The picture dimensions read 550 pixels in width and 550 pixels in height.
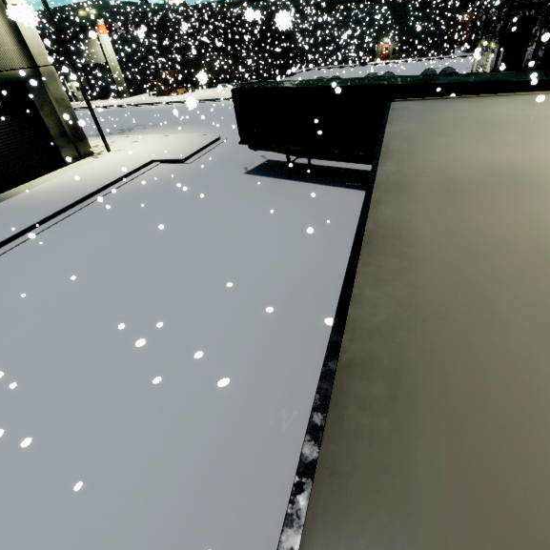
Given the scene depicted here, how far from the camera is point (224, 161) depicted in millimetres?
16868

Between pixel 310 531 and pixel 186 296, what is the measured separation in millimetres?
7589

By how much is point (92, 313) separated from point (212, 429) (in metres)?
4.84

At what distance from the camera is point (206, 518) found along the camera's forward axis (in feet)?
14.1

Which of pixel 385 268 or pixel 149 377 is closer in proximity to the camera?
pixel 385 268

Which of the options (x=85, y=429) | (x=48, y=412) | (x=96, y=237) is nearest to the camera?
(x=85, y=429)

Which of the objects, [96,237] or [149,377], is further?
[96,237]

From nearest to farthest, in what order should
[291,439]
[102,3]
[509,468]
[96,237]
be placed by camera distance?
[509,468]
[291,439]
[96,237]
[102,3]

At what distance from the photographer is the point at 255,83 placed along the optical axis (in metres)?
13.5

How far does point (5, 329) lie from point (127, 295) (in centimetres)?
294

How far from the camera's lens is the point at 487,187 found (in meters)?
2.42

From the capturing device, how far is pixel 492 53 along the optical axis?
77.4 feet

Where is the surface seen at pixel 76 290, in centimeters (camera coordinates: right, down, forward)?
(-564, 43, 890)

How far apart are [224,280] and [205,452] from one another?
439 cm

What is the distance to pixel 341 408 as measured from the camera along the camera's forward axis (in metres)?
1.16

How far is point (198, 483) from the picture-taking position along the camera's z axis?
4.65 metres

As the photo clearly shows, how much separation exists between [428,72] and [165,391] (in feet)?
56.0

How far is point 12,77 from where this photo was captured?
51.5ft

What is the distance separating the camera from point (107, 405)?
588 cm

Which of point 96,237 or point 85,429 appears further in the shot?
point 96,237

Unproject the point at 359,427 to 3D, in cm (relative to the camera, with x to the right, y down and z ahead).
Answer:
(31, 55, 110)

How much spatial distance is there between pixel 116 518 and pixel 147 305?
4.56 m

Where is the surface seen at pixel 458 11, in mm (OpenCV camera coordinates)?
(27630, -39467, 44015)
